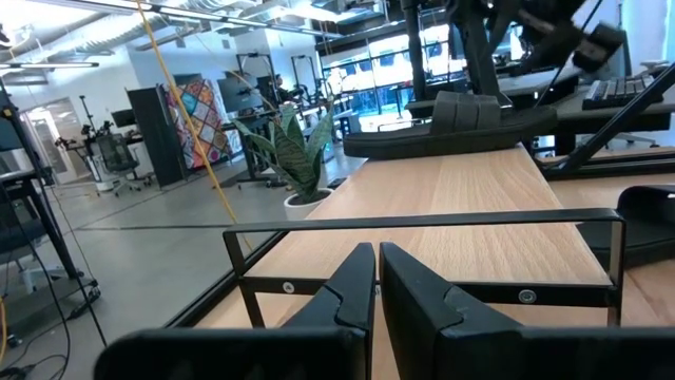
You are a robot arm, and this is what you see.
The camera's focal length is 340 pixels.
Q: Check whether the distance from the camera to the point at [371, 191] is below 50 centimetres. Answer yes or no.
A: yes
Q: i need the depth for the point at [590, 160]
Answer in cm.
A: about 68 centimetres
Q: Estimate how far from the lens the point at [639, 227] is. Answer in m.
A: about 0.42 metres
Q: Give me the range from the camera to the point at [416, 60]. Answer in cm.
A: about 127 centimetres
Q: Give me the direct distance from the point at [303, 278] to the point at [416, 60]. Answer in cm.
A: about 124 centimetres
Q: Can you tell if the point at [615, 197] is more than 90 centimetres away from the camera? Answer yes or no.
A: no
